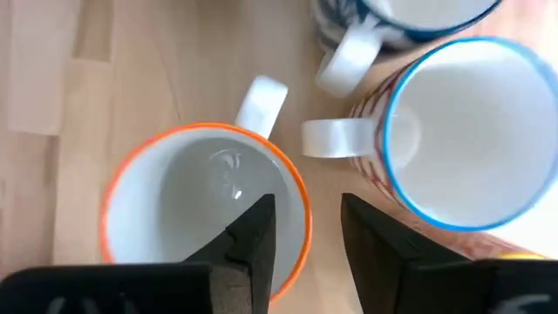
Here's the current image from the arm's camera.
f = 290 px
Question: If x-coordinates increased from the right edge toward the left edge, would the blue mug at (x=370, y=30) have a lower x-coordinate than the red-patterned white mug at (x=459, y=91)?
Answer: No.

Question: Would someone who claims the red-patterned white mug at (x=459, y=91) lies left of the image centre be mistaken?
Answer: Yes.

Question: Of right or left, which half of the picture lacks the blue mug at (x=370, y=30)?
Answer: Left.

